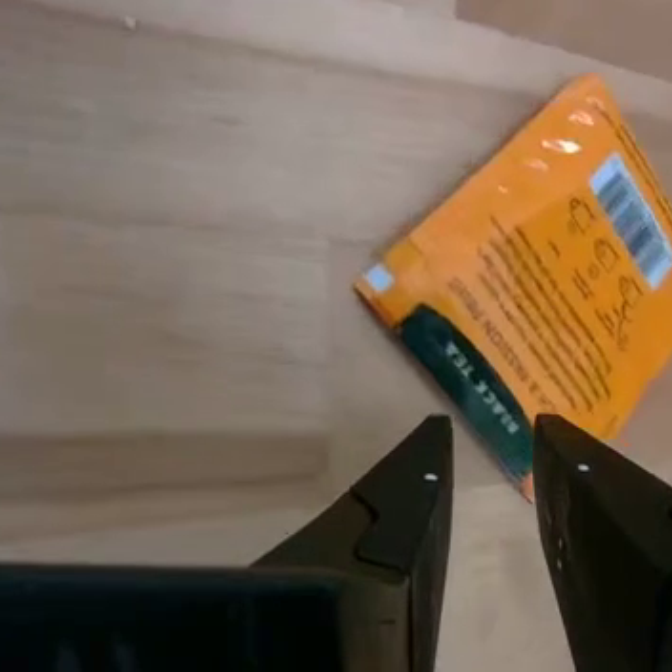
From where the fingers are now, what move reaches the barcode? Give all three directions. Use cm.
Estimate: 3.3 centimeters to the right, 4.1 centimeters up and 4.3 centimeters forward.
